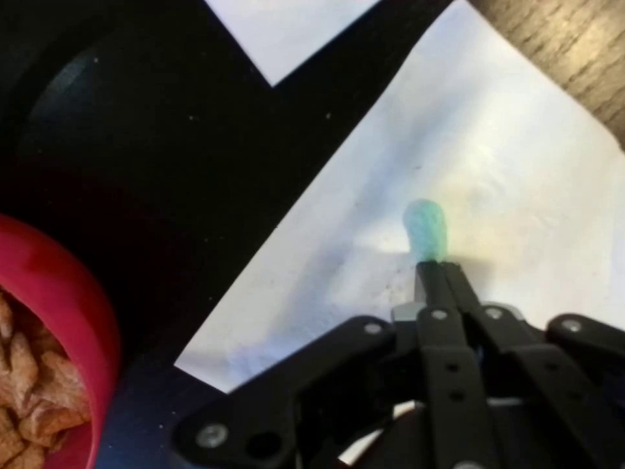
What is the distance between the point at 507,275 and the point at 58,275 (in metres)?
0.15

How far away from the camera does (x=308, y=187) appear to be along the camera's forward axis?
169 millimetres

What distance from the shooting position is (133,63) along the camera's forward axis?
0.16 metres

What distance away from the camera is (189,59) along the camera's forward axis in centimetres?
15.6

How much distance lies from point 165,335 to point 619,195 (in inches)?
7.02

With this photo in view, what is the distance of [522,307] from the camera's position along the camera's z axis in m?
0.18

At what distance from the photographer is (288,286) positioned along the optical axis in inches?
7.19

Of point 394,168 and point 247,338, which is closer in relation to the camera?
point 394,168

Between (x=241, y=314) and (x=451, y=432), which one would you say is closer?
(x=451, y=432)

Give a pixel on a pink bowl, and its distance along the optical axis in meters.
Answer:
(79,305), 0.157 meters

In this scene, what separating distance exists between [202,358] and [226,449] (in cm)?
11.8

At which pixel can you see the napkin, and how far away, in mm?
(549, 215), 166 mm

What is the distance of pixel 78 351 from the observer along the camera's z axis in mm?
147

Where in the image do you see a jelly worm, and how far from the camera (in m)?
(427, 229), 0.170 m

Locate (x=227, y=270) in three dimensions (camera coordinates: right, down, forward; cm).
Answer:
(-3.1, 1.4, 18.2)

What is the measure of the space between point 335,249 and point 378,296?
2.5 centimetres

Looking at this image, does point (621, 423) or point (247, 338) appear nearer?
point (621, 423)

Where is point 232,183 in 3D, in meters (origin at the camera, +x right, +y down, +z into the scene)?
(-0.028, -0.018, 0.170)

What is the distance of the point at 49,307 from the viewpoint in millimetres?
144

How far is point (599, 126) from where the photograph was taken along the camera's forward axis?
0.506 ft
